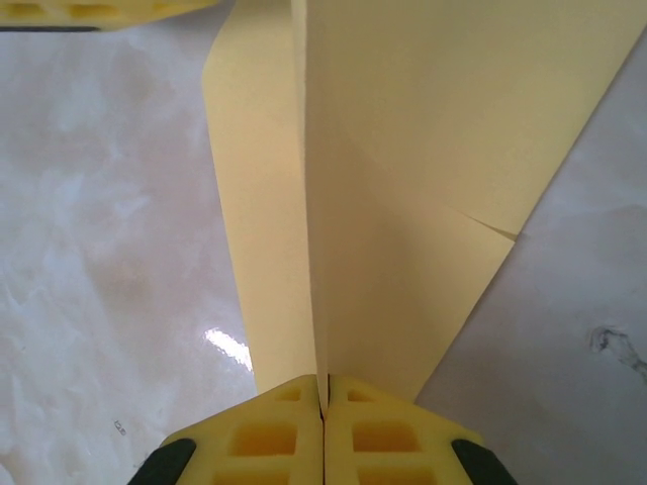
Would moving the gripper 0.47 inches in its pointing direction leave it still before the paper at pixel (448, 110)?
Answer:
yes
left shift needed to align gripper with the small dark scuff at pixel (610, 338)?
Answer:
no
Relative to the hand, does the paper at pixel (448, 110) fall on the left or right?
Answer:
Right, as far as I can tell.
